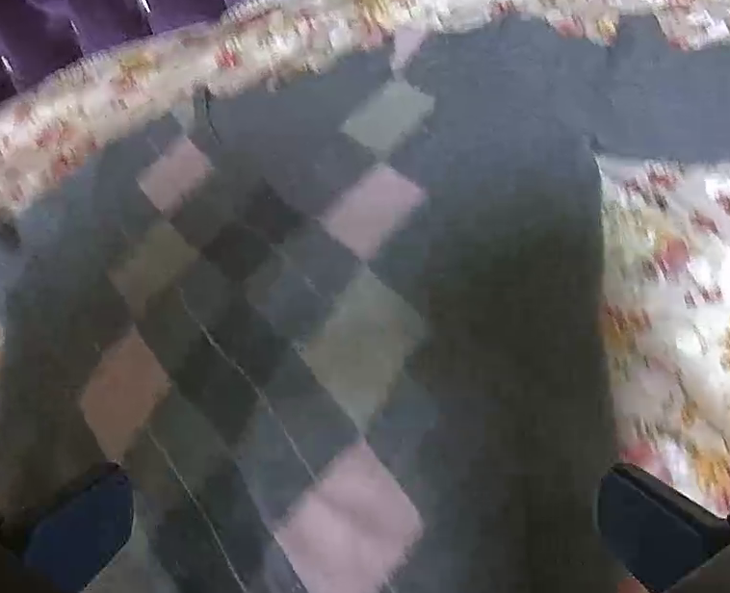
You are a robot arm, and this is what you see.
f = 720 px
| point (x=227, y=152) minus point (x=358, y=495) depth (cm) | 21.1 |
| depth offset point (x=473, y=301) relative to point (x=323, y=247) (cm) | -5.8 |
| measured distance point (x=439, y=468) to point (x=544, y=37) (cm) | 31.5 |
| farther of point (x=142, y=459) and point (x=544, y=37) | point (x=544, y=37) |
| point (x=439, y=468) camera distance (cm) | 28.6 |
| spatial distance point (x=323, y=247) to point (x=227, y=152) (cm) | 15.3 |
